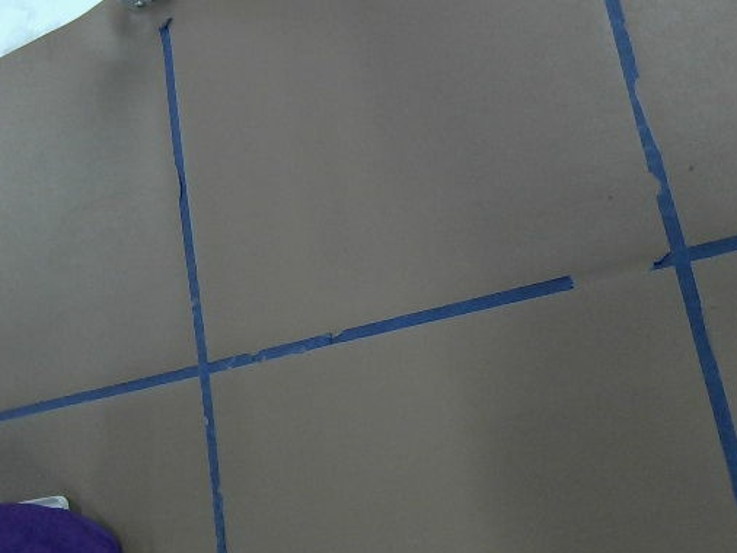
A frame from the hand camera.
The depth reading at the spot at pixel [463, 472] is 48.5 centimeters.
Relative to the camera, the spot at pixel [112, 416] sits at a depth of 63.1 centimeters.
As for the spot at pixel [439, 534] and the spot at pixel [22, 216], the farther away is the spot at pixel [22, 216].
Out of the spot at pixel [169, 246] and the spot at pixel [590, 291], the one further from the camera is the spot at pixel [169, 246].
